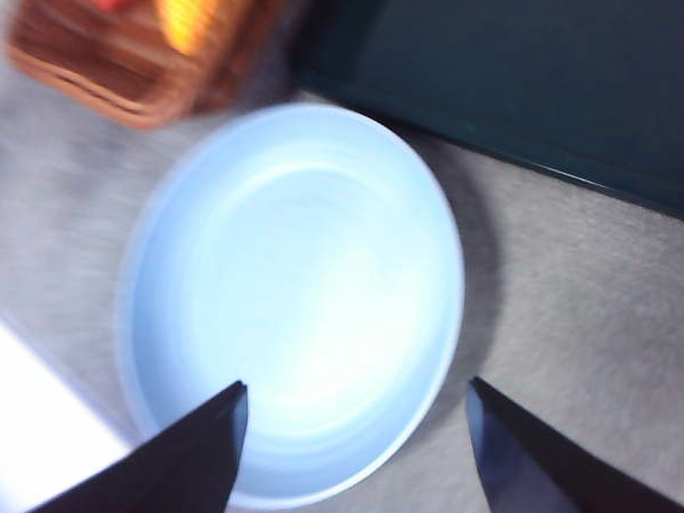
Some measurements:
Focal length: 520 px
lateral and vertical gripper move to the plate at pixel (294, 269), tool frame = left 35 mm; down 31 mm
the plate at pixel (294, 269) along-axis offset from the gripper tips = 163 mm
